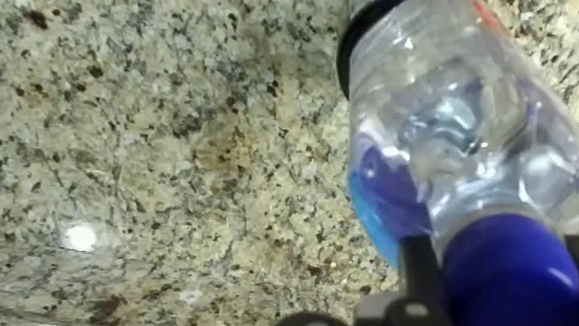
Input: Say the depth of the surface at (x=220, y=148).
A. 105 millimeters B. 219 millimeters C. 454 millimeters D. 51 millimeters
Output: C. 454 millimeters
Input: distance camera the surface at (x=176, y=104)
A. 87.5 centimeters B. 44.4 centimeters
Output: B. 44.4 centimeters
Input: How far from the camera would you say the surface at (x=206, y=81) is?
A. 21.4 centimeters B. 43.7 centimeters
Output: B. 43.7 centimeters
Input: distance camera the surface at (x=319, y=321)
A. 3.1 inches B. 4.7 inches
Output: B. 4.7 inches
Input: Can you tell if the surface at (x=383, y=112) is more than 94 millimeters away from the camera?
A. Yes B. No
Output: A. Yes
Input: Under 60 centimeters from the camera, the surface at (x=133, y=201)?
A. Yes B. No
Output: A. Yes
